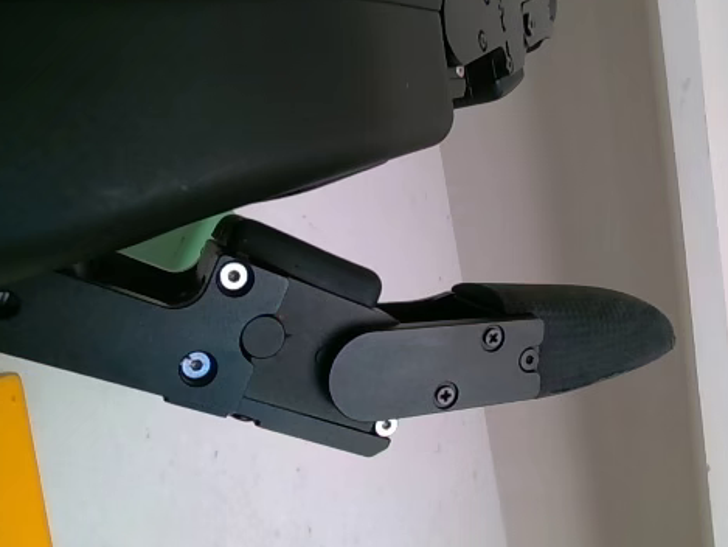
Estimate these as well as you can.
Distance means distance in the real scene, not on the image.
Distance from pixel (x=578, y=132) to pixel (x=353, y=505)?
about 31.4 cm
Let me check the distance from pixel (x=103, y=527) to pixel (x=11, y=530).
about 9.9 cm
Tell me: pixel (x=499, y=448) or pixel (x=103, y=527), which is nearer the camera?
pixel (x=103, y=527)
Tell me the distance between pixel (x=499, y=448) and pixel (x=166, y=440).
about 38.7 cm
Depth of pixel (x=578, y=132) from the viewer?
about 45.7 cm
